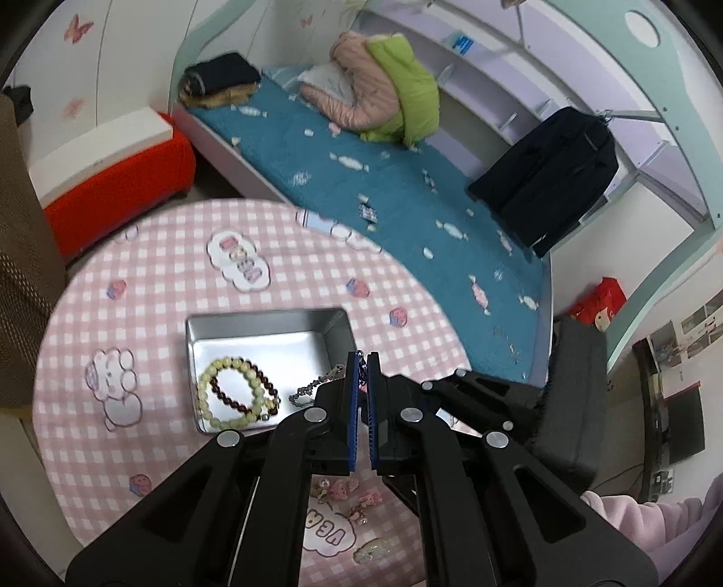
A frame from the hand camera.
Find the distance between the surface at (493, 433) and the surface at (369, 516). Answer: about 9.9 inches
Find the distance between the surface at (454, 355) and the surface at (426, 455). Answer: about 13.7 inches
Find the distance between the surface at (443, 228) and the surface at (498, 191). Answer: about 20.9 inches
